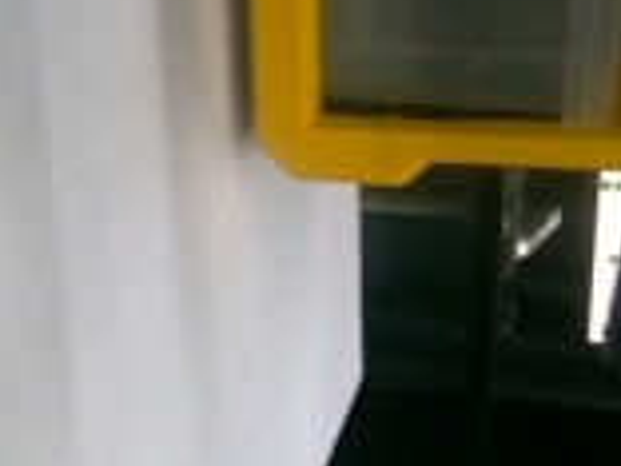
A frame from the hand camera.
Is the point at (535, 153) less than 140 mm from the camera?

no

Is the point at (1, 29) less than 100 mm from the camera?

no

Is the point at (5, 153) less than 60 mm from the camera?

no

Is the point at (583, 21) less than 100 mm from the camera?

no

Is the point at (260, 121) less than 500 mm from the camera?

yes

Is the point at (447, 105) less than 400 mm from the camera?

yes

